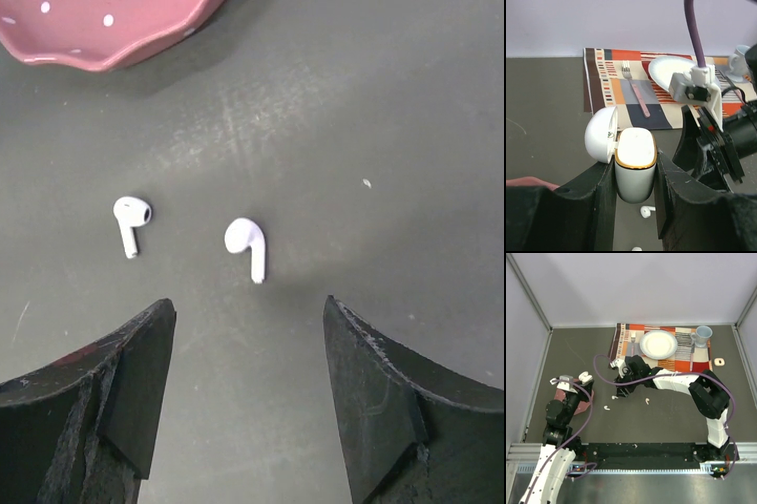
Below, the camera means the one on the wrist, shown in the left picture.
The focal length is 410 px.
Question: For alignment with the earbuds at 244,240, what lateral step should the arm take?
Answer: 0.003 m to the left

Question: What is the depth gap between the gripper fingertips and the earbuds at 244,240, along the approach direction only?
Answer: approx. 0.052 m

